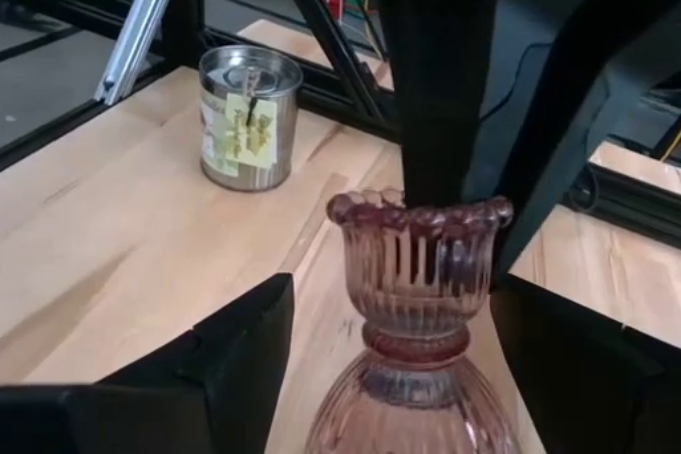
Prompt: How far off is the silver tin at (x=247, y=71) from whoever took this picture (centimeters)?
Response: 31.3 centimeters.

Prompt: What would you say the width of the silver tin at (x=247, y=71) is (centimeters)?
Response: 6.8 centimeters.

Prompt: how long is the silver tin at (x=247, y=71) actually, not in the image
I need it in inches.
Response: 4.4 inches.

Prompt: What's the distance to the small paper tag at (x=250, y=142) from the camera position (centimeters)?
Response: 30.9 centimeters.

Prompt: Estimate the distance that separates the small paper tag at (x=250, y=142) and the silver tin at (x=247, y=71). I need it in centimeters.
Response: 5.3 centimeters.

